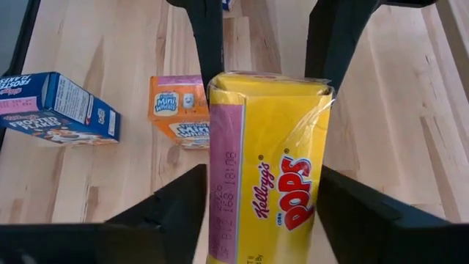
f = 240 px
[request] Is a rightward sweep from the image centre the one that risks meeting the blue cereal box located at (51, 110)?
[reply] no
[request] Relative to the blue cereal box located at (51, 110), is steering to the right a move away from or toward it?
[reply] away from
